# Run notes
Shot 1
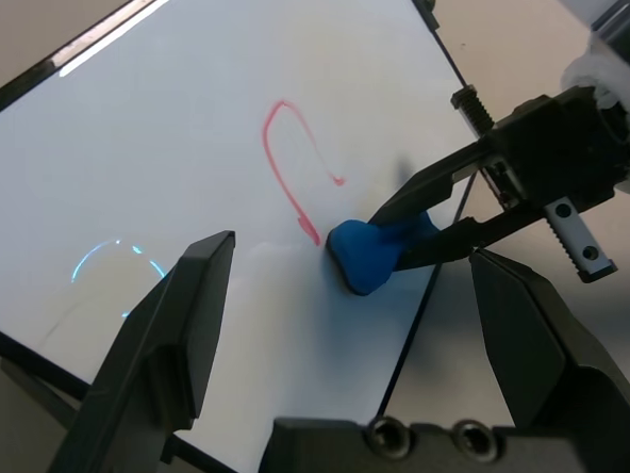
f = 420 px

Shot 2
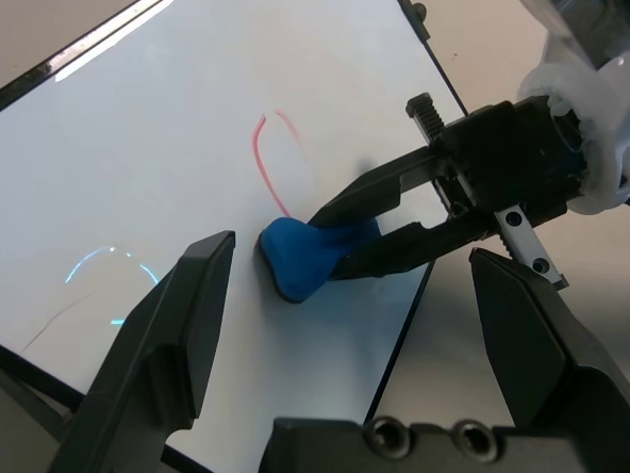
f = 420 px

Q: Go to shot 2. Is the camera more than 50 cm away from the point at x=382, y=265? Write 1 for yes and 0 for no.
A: 0
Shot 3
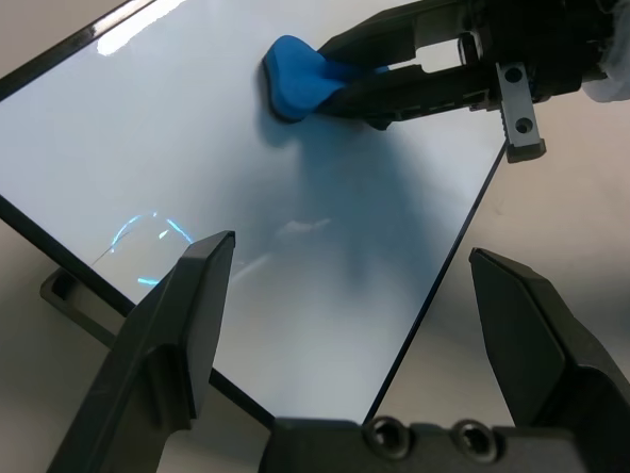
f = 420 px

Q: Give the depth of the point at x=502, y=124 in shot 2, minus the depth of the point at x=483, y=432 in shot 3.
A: 12.0 cm
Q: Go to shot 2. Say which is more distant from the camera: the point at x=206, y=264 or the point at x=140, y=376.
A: the point at x=206, y=264
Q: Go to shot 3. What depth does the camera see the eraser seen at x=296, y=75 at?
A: 20.5 cm
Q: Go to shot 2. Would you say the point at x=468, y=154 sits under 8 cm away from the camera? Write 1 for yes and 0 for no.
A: 0
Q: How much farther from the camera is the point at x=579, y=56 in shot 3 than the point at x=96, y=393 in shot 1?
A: 10.1 cm
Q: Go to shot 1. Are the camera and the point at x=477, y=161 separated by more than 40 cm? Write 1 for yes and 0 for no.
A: 0
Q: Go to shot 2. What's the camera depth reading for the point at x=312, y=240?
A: 22.0 cm
